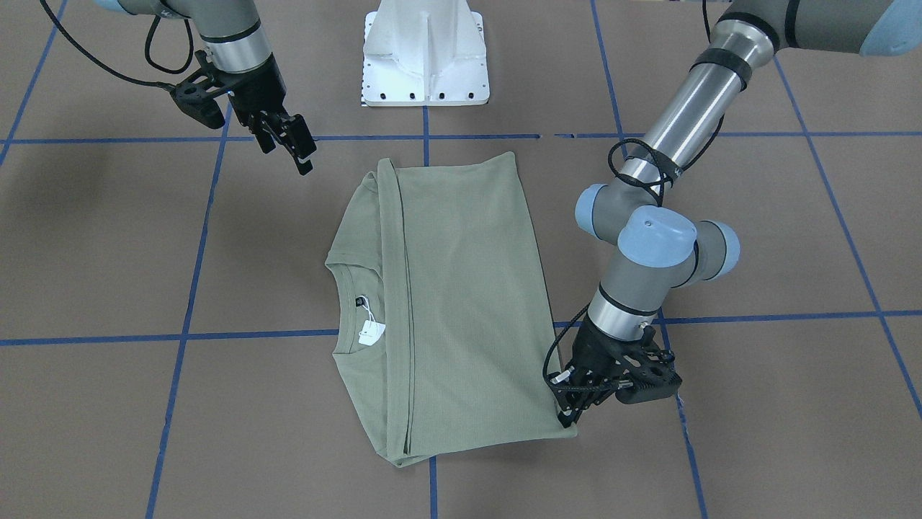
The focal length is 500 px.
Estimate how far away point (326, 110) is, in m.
1.016
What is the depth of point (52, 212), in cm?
88.6
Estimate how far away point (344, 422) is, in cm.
76.4
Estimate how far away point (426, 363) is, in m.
0.804
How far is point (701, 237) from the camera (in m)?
0.596
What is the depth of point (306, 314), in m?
0.839
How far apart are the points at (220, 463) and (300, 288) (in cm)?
28.9
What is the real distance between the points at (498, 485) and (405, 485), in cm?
13.6
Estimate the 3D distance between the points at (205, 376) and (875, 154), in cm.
134.9
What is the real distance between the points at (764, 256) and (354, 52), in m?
0.924
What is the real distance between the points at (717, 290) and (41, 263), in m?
1.174
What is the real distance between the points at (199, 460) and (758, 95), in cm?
127.3
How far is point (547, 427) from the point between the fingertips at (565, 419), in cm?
6.0
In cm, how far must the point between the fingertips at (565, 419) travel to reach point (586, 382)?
10.2
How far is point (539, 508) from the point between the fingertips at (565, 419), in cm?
13.6
